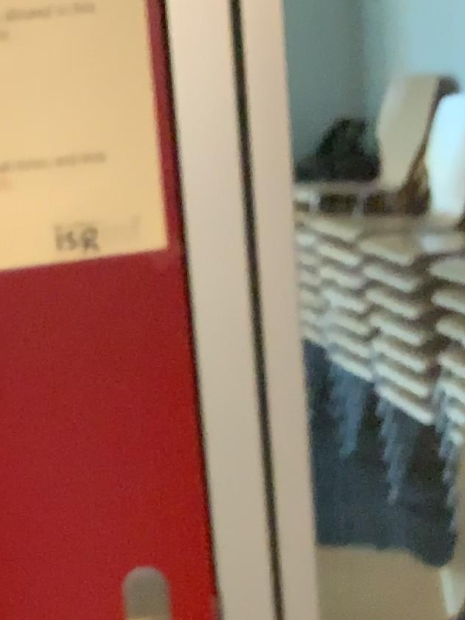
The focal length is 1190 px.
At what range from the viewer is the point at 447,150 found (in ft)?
8.94

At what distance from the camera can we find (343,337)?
3.13m

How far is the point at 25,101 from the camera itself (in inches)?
36.7

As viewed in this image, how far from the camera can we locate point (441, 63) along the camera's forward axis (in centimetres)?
279

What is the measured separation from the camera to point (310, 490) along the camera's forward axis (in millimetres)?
2779

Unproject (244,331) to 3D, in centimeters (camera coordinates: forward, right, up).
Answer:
(101, 1, -2)

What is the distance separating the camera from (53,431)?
3.25 ft

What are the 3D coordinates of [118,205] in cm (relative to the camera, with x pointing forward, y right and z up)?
(96, -9, 8)

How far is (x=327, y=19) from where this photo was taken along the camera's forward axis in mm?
2621

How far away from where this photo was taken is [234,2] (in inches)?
37.5

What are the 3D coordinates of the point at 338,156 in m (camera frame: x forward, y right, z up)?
(2.64, 0.22, 0.33)

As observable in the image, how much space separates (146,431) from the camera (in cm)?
101
